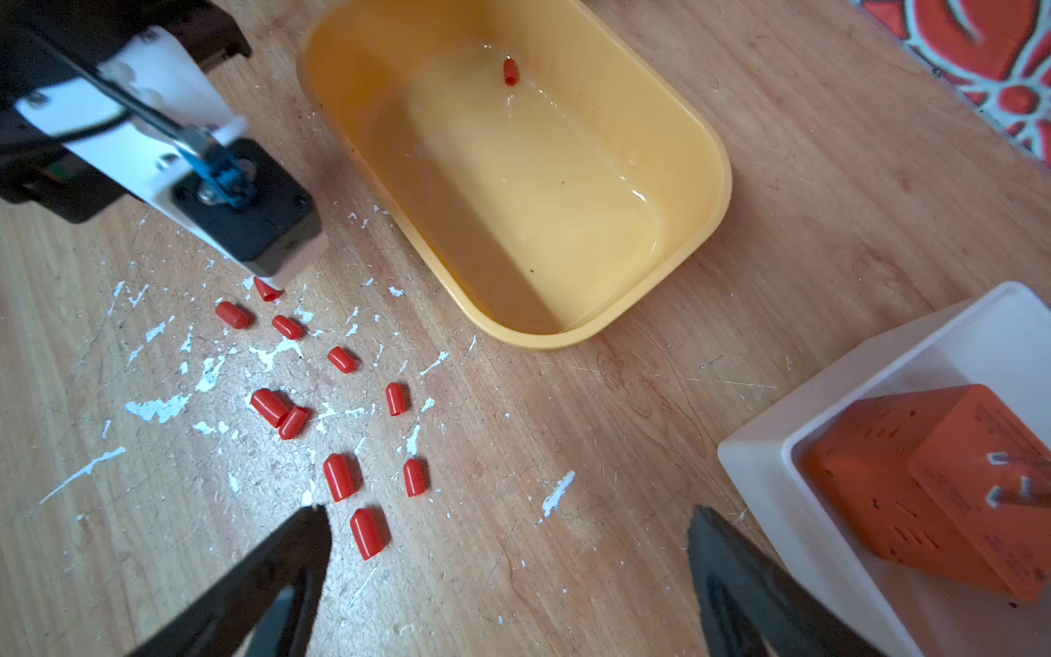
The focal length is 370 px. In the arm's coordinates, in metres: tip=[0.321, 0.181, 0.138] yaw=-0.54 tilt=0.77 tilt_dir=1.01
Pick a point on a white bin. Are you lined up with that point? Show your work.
White bin: at (756, 455)
Spot straight below the gripper: (512, 485)
Offset right in the image ≈ 0.114 m
Offset up in the image ≈ 0.017 m
Image right, in the arm's axes = (cos(yaw), sin(yaw)) = (cos(-0.54), sin(-0.54)) = (0.858, -0.514)
Image up, in the arm's axes = (-sin(yaw), cos(yaw)) = (0.514, 0.858)
Move = offset right × image right + offset up × image up = 0.114 × (0.858, -0.514) + 0.017 × (0.514, 0.858) = (0.107, -0.044) m
Goal = tip + move = (0.321, 0.181) + (0.107, -0.044) = (0.428, 0.137) m
Length of the move = √(0.107² + (-0.044)²) = 0.116 m
Lined up (within 0.02 m)? 0.116 ≥ 0.02, so no
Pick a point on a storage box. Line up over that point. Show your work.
Storage box: at (568, 228)
Spot straight below the gripper: (512, 485)
Offset right in the image ≈ 0.038 m
Offset up in the image ≈ 0.156 m
Image right, in the arm's axes = (cos(yaw), sin(yaw)) = (cos(-0.54), sin(-0.54)) = (0.858, -0.514)
Image up, in the arm's axes = (-sin(yaw), cos(yaw)) = (0.514, 0.858)
Move = offset right × image right + offset up × image up = 0.038 × (0.858, -0.514) + 0.156 × (0.514, 0.858) = (0.113, 0.114) m
Goal = tip + move = (0.321, 0.181) + (0.113, 0.114) = (0.434, 0.295) m
Length of the move = √(0.113² + 0.114²) = 0.161 m
Lined up before moving (within 0.02 m)? 0.161 ≥ 0.02, so no
